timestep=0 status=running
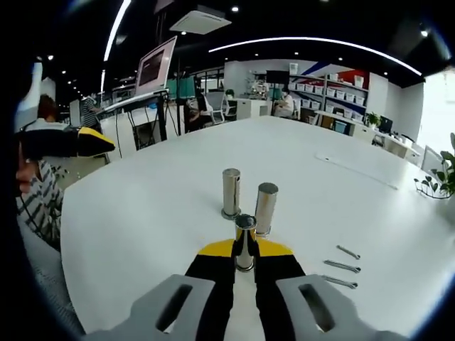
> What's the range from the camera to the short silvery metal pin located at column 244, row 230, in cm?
Depth: 9.0 cm.
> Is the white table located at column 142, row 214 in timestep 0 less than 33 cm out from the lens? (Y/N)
Y
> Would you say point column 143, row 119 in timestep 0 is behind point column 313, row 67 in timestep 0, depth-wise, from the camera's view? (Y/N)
N
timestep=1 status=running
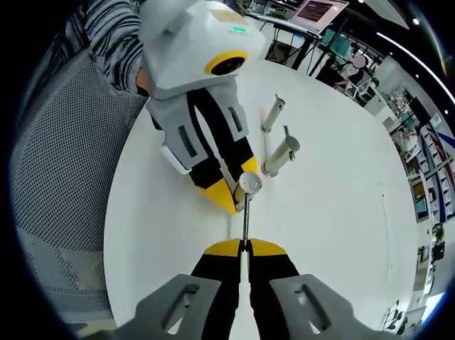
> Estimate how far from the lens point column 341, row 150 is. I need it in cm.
The camera is 27.6 cm from point column 341, row 150.
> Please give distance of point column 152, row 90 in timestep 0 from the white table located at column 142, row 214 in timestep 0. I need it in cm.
Close to 54.6 cm.
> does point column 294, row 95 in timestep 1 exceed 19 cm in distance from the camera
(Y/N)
Y
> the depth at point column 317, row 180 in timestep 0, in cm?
It's about 27.5 cm away.
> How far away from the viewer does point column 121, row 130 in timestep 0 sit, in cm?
It's 131.6 cm away.
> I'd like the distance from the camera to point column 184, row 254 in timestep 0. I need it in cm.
Roughly 13.7 cm.
